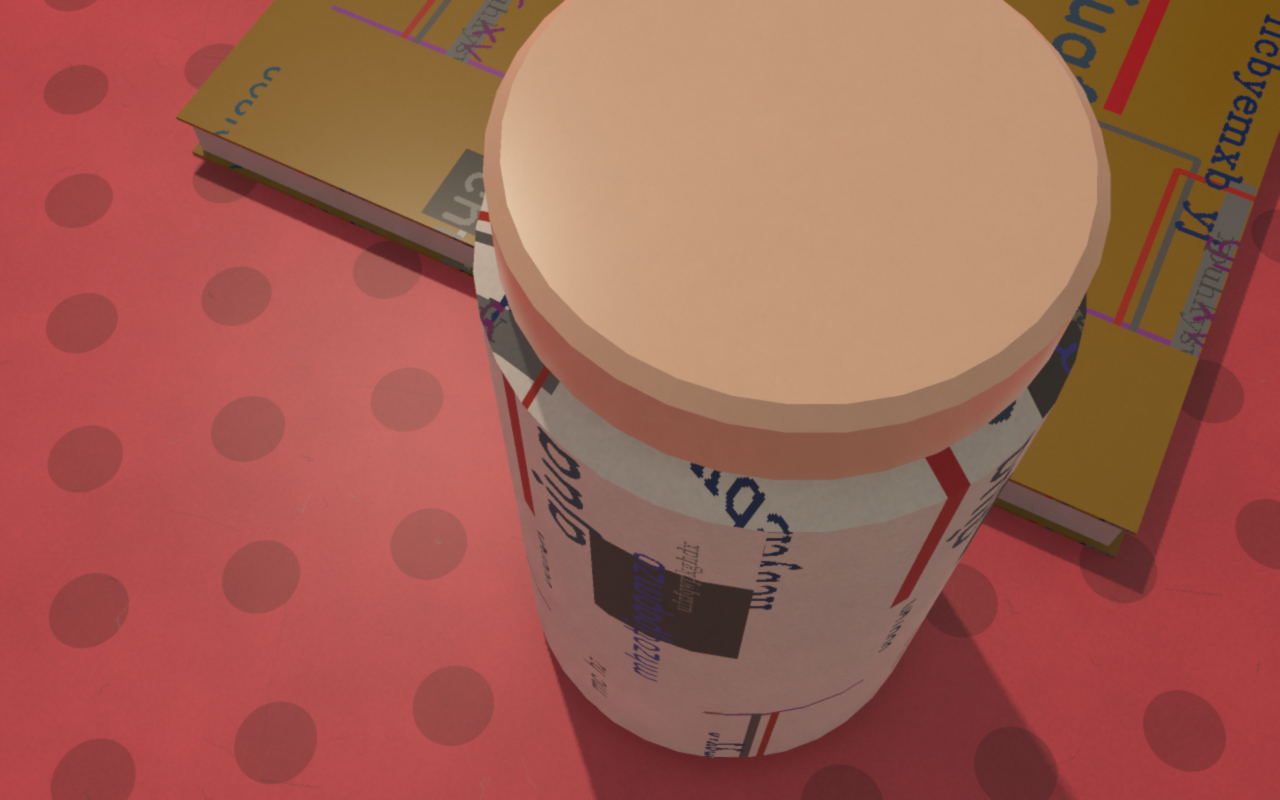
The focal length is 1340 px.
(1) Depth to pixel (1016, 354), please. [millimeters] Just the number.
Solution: 130
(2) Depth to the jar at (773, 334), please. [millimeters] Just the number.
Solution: 130
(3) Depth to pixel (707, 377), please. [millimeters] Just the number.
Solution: 128
